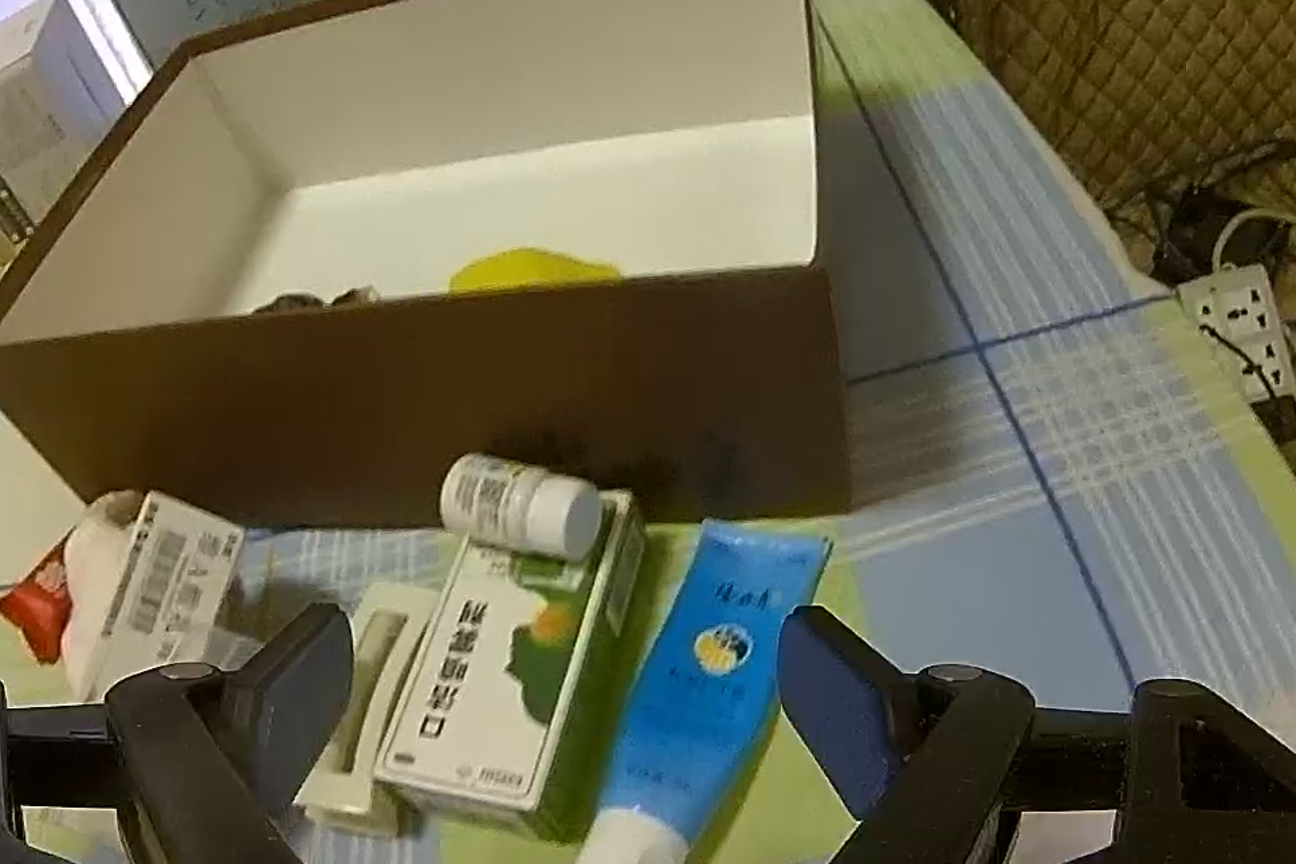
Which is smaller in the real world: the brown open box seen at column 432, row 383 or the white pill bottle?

The white pill bottle

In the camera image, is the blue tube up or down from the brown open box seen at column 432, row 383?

Down

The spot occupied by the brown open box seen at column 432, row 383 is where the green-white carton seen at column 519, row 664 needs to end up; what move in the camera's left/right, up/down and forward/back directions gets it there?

Left: 28 mm, up: 86 mm and forward: 17 mm

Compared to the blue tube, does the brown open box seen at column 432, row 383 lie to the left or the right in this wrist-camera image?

Left

